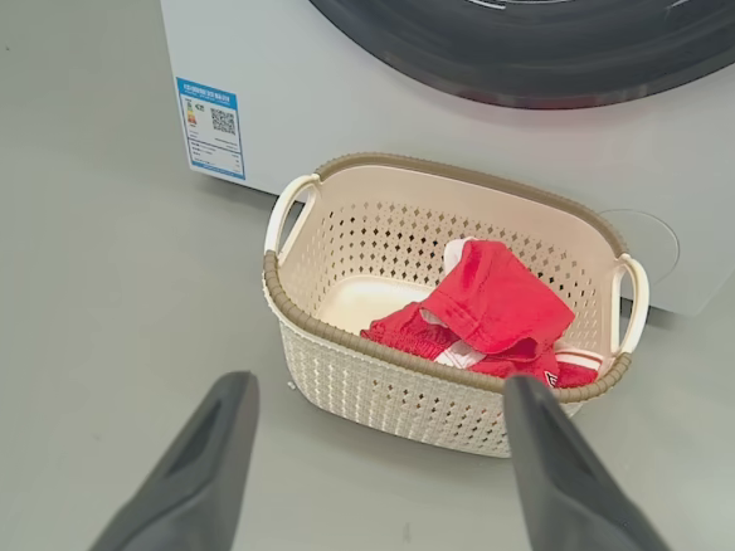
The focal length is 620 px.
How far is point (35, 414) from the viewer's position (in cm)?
45.4

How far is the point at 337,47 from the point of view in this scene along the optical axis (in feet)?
1.759

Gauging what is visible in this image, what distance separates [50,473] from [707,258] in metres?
0.581

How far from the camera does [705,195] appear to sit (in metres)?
0.524

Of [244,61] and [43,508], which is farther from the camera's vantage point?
[244,61]

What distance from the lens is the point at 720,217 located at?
534 mm

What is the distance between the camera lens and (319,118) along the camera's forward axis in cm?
59.1

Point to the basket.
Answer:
[398,417]

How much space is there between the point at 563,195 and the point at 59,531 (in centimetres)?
48.1

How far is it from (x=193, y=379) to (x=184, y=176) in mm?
238

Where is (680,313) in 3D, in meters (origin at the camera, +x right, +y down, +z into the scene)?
(0.319, 0.039, 0.614)

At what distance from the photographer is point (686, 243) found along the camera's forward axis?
0.563 meters

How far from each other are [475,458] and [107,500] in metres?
0.284

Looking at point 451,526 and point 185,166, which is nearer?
point 451,526

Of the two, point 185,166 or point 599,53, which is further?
point 185,166

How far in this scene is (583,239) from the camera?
0.510 meters

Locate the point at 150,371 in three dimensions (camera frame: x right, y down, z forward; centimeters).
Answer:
(-17.3, 7.8, 49.5)

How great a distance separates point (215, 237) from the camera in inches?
23.81
